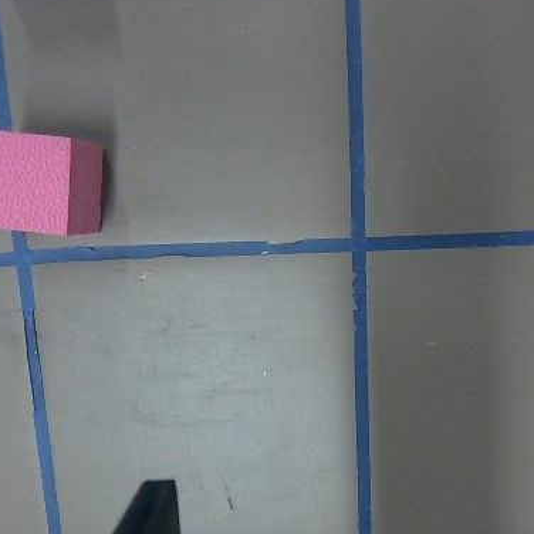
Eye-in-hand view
Q1. Is the pinkish-red block seen at x=34, y=183 less than 80 centimetres away from the gripper tips or not?
Options: Yes | No
A1. Yes

